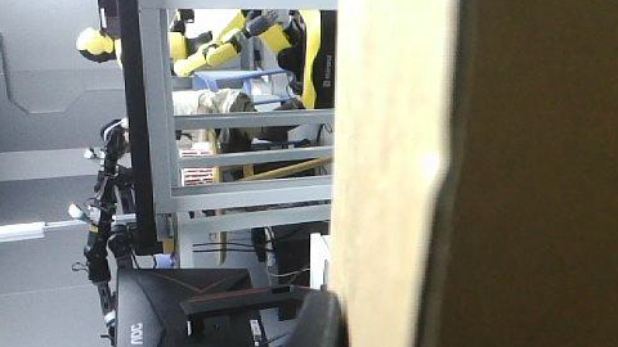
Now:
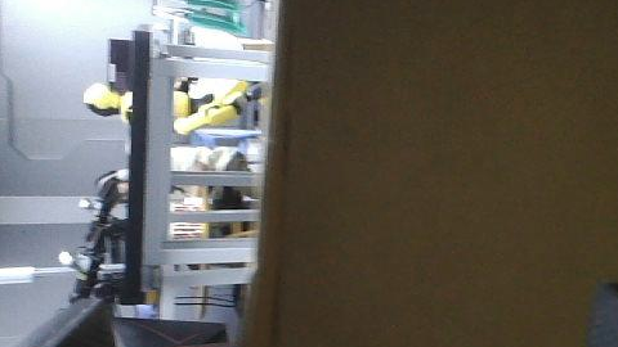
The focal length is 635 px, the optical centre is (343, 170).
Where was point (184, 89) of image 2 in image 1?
[180, 29]
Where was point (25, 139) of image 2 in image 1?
[22, 94]
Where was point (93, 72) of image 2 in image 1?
[84, 19]
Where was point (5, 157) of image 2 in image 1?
[5, 113]
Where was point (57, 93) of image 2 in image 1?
[49, 43]
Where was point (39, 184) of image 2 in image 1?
[43, 139]
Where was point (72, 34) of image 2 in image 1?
out of view
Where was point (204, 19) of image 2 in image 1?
out of view
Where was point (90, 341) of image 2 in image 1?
on the gripper
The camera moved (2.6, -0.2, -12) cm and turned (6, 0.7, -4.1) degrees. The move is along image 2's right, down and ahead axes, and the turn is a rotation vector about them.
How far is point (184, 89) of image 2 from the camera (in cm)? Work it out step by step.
Same point in image 1: (180, 29)
Lens distortion: small
Without the rotation = (180, 29) rotated by (-6, -0.7, 4.1) degrees = (183, 86)
Shift in y = 86 - 89 = -3 px, too small to triangulate
Depth ≈ 269.0 cm
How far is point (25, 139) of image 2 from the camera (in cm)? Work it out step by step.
Same point in image 1: (22, 94)
Lens distortion: small
Without the rotation = (22, 94) rotated by (-6, -0.7, 4.1) degrees = (19, 138)
Shift in x = 19 - 25 = -6 px, too small to triangulate
Depth ≈ 452.9 cm
